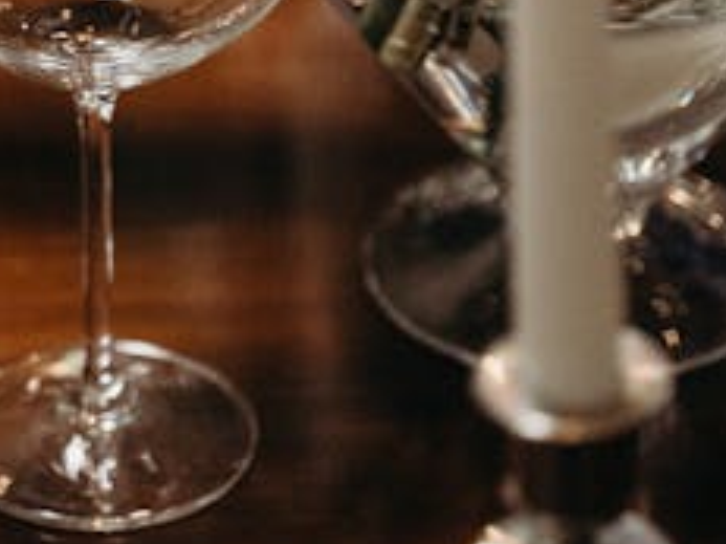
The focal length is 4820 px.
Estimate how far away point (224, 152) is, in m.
1.265
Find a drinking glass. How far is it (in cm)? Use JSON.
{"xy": [95, 17], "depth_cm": 110.6}
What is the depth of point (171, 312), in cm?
120.1
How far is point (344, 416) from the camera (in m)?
1.163
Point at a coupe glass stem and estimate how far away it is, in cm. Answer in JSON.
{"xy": [99, 253], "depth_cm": 114.6}
